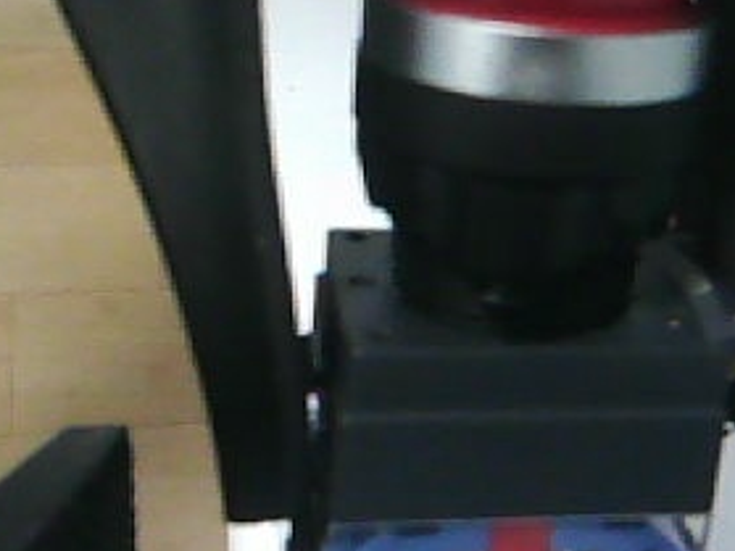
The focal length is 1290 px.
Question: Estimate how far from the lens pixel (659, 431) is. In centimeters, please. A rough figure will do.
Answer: Its depth is about 11 cm.

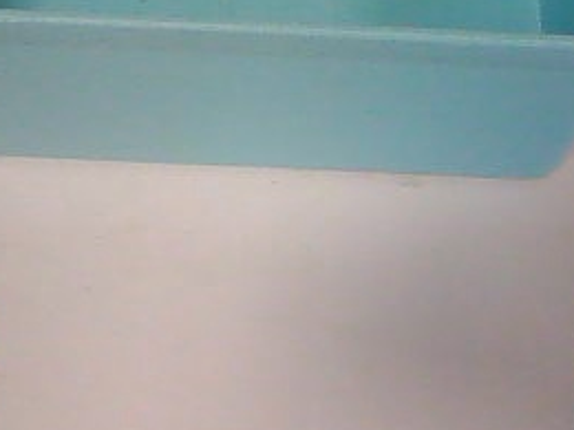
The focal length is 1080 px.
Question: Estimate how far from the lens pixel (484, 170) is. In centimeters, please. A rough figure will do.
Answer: Its depth is about 39 cm.

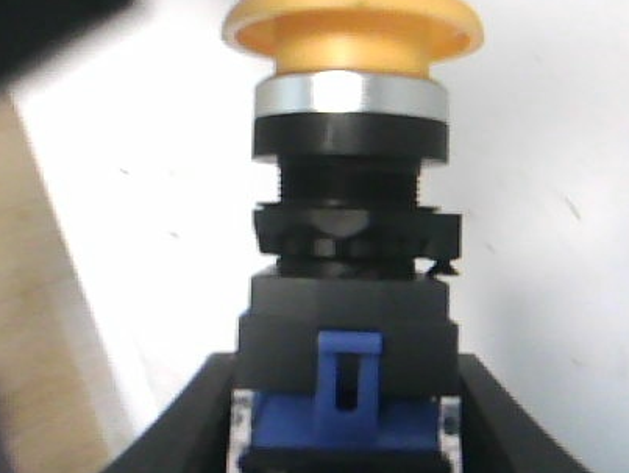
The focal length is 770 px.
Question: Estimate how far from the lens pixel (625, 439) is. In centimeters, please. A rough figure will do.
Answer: Its depth is about 36 cm.

